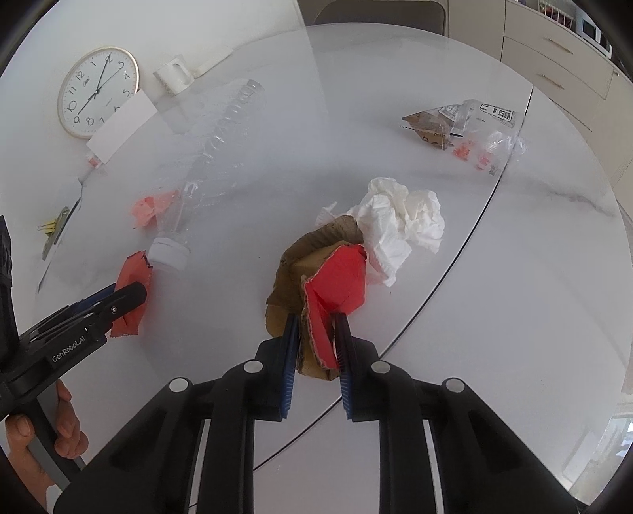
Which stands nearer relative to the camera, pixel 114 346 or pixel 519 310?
pixel 519 310

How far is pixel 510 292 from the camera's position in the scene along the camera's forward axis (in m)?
0.123

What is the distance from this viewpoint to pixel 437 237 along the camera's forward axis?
0.470ft

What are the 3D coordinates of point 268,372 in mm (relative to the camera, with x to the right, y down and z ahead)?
(-17, 39, 77)

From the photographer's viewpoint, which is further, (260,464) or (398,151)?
(398,151)

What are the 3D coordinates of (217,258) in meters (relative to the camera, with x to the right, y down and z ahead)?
(-0.079, -0.001, 0.184)

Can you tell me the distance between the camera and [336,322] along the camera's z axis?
0.333 ft

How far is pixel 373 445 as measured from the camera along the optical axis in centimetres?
10.8

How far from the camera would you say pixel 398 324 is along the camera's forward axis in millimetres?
136

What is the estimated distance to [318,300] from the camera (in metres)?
0.102

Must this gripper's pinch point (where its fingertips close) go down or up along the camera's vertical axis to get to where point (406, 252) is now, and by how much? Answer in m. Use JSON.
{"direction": "up", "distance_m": 0.041}

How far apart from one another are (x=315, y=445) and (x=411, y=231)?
0.142 m

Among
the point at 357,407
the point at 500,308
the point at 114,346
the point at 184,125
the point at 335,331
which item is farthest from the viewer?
the point at 184,125

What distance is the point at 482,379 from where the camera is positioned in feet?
0.355

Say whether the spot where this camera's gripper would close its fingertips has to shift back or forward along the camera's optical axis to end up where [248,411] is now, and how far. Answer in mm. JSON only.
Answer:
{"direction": "back", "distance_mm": 70}

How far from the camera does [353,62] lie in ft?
0.963

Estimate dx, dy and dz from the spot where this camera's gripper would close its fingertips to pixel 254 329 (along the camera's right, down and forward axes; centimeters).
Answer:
(-4.2, 0.9, 2.5)

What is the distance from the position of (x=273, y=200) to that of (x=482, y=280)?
0.555ft

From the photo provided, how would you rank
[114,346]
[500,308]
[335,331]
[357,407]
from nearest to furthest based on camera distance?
[357,407] → [335,331] → [500,308] → [114,346]

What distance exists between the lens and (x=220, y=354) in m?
0.152

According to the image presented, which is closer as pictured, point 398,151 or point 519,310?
point 519,310

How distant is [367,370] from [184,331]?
5.94 inches

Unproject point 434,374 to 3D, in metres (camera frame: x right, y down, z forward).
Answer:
(0.069, 0.066, 0.118)

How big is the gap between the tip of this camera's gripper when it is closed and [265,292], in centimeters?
5.2

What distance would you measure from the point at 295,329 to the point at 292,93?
1.017 feet

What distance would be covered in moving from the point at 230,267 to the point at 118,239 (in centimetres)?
20.5

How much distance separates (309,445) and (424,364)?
0.084 meters
